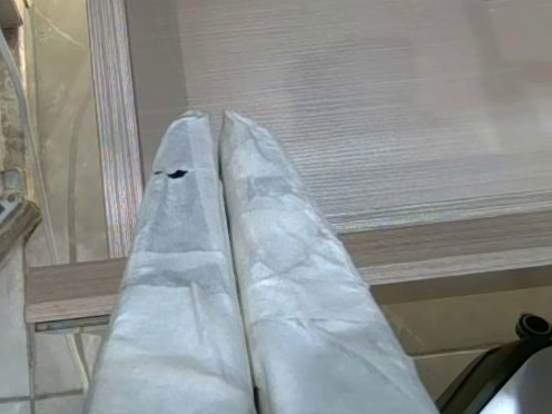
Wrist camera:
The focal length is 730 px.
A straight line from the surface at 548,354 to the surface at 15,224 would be 0.246 m long.
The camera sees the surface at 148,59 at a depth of 0.259 m.
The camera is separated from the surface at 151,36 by 0.261 m.
